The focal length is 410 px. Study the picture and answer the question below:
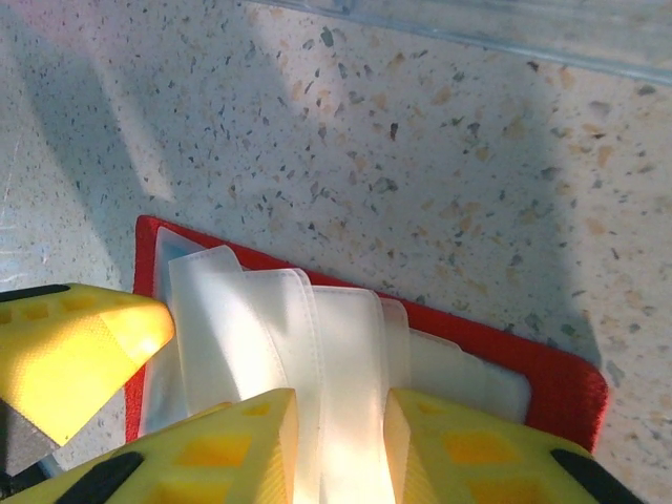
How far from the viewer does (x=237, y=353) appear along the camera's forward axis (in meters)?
0.123

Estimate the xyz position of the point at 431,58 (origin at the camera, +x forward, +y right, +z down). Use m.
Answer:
(0.083, 0.019, -0.040)

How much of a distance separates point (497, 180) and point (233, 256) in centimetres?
8.1

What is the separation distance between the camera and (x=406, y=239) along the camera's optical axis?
0.301 ft

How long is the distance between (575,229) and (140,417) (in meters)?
0.188

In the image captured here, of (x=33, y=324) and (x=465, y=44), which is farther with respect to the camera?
(x=33, y=324)

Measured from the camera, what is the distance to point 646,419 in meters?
0.069

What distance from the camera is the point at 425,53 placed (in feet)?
0.274

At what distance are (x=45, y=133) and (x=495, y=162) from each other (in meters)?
0.228

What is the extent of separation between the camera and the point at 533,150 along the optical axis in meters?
0.074

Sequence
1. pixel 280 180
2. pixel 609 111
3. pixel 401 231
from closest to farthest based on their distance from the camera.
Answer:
pixel 609 111 → pixel 401 231 → pixel 280 180

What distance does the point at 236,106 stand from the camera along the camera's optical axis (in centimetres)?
12.0

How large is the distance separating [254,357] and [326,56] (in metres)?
0.083

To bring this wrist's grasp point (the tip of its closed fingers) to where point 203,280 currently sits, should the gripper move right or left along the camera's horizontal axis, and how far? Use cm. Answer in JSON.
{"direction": "left", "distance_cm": 4.5}

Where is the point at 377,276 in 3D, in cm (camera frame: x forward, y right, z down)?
(9.8, 0.9, 0.5)

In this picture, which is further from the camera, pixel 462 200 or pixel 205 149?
pixel 205 149

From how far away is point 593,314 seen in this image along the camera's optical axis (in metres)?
0.071

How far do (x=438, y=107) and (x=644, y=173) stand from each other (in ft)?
0.124

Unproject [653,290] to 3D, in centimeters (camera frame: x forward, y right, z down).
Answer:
(6.6, 5.1, 0.6)

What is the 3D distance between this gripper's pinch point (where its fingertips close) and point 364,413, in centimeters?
0.9

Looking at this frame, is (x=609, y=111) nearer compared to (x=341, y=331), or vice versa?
(x=609, y=111)

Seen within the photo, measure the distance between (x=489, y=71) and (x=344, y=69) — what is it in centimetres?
3.4

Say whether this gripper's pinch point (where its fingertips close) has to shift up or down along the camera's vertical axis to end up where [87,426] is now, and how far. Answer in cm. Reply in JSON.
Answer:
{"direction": "down", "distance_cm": 6.2}

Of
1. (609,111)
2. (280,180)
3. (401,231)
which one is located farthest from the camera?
(280,180)

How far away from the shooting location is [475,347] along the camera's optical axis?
84 millimetres

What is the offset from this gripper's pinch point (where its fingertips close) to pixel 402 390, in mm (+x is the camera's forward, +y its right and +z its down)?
(-6, 12, -6)

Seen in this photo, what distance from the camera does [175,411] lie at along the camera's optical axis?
0.163 metres
